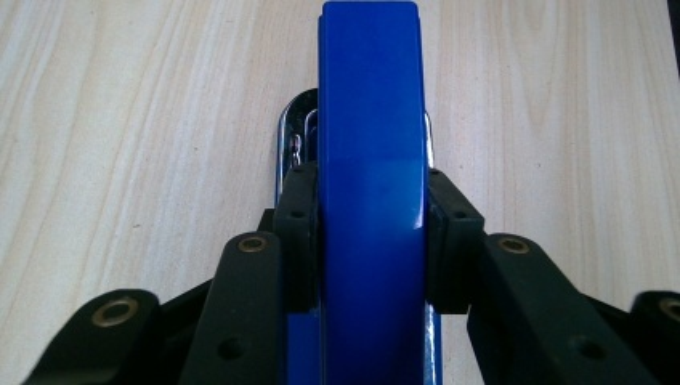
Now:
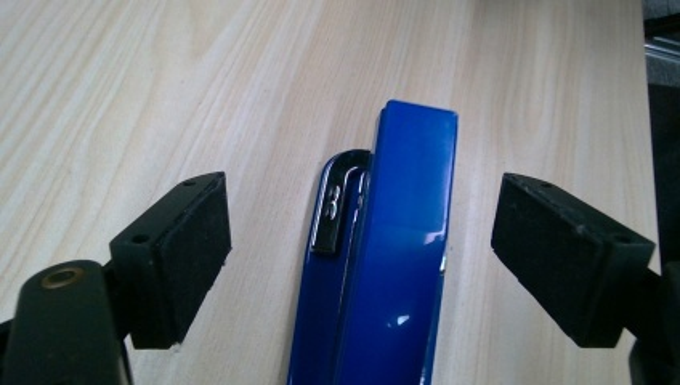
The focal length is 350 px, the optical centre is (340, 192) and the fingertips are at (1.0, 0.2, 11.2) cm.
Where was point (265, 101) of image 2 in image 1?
[230, 33]
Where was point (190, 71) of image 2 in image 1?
[137, 9]
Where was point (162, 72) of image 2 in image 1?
[105, 15]
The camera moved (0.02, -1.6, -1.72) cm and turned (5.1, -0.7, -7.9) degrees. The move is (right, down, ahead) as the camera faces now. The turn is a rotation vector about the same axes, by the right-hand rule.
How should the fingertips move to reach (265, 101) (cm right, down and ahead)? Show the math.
Same point in image 1: (230, 33)
Lens distortion: small
Corrected for the turn = (230, 33) rotated by (-5.1, 0.7, 7.9) degrees = (258, 57)
Disparity in y = 57 - 101 = -44 px
Pixels from centre = 57 - 192 = -135 px
Depth = (focal length * move down - pixels from centre * move ahead) / disparity = (350 * (-1.6) - (-135) * (-1.72)) / (-44) = (-560 - 232.2) / (-44) = -792.2 / (-44) = 18.0 cm
Right of the camera = (x - centre x) * depth / focal length = (265 - 340) * 18.0 / 350 = -3.9 cm
Down from the camera = (y - centre y) * depth / focal length = (101 - 192) * 18.0 / 350 = -4.7 cm
From the fingertips = (right, down, depth) - fingertips = (-3.9, -4.7, 18.0) - (1.0, 0.2, 11.2) = (-4.9, -4.9, 6.8) cm
Between the fingers? no
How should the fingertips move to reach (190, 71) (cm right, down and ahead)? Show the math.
Same point in image 1: (137, 9)
Lens distortion: small
Corrected for the turn = (137, 9) rotated by (-5.1, 0.7, 7.9) degrees = (175, 24)
Disparity in y = 24 - 71 = -47 px
Pixels from centre = 24 - 192 = -168 px
Depth = (focal length * move down - pixels from centre * move ahead) / disparity = (350 * (-1.6) - (-168) * (-1.72)) / (-47) = (-560 - 288.96) / (-47) = -848.96 / (-47) = 18.1 cm
Right of the camera = (x - centre x) * depth / focal length = (190 - 340) * 18.1 / 350 = -7.8 cm
Down from the camera = (y - centre y) * depth / focal length = (71 - 192) * 18.1 / 350 = -6.3 cm
From the fingertips = (right, down, depth) - fingertips = (-7.8, -6.3, 18.1) - (1.0, 0.2, 11.2) = (-8.8, -6.5, 6.9) cm
Between the fingers? no
